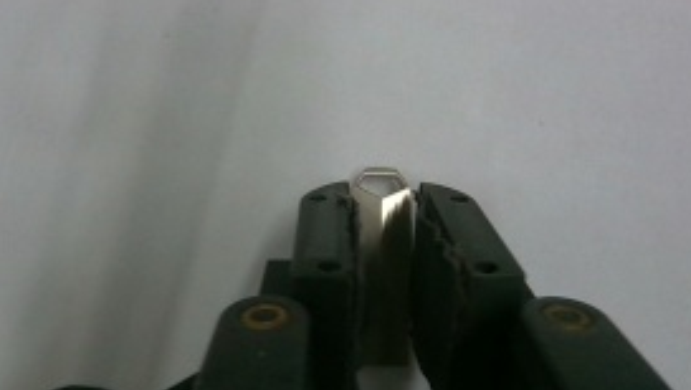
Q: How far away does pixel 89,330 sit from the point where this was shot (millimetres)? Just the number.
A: 107
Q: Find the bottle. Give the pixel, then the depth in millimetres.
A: Not found.
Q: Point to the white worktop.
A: 616,74
